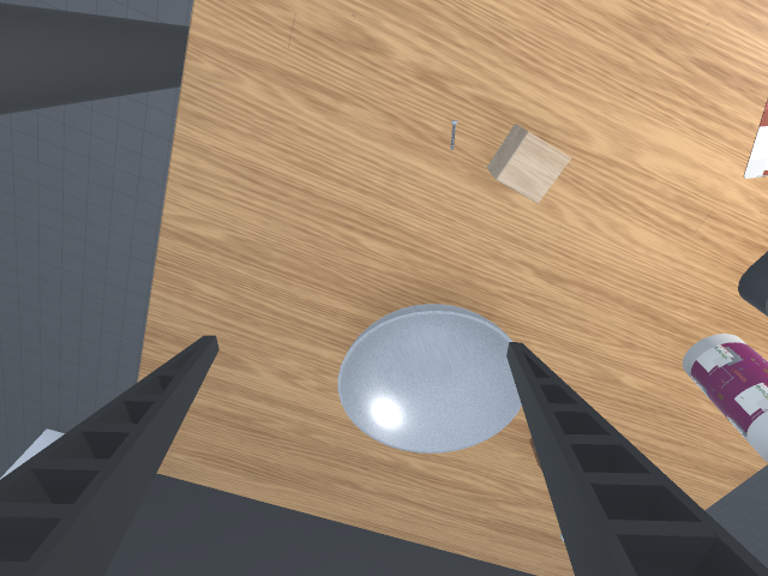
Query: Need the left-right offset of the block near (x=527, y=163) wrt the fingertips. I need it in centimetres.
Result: 11.3 cm right or so.
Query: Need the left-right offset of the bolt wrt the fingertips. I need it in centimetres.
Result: 6.0 cm right or so.
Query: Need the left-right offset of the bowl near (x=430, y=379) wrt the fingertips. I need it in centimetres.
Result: 5.5 cm right or so.
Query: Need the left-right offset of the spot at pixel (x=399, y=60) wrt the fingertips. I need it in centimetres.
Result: 1.4 cm right or so.
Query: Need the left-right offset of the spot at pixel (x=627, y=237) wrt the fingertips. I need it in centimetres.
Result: 22.9 cm right or so.
